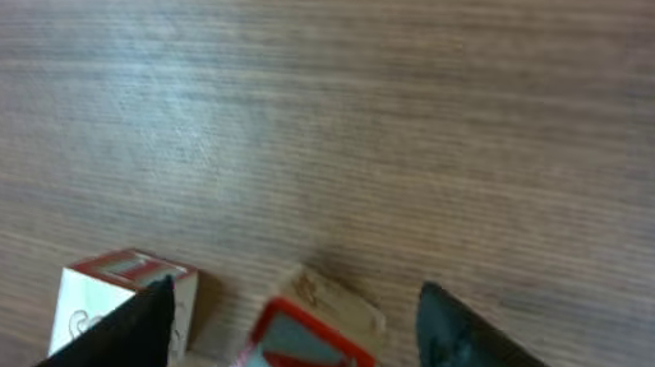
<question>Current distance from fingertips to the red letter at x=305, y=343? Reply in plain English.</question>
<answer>The separation between the fingertips and the red letter at x=305, y=343 measures 13 mm.</answer>
